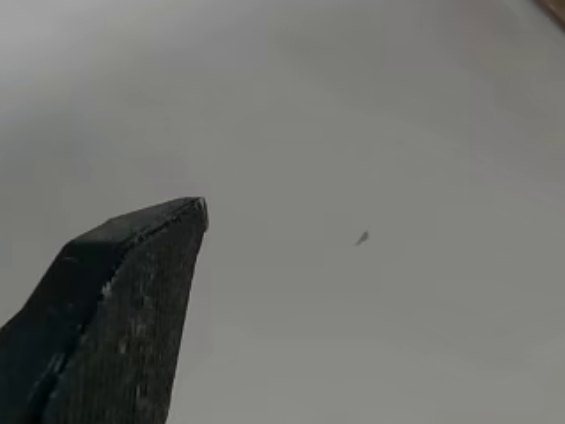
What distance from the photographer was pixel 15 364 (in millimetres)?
66

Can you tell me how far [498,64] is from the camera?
30.1cm

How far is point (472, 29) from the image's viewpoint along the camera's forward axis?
1.045 ft

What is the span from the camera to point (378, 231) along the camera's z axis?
0.25m

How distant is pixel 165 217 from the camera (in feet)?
0.30

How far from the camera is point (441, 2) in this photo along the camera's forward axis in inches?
13.15

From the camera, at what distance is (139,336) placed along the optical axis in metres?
0.08

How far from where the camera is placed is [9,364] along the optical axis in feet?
0.22

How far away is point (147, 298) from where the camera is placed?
84mm
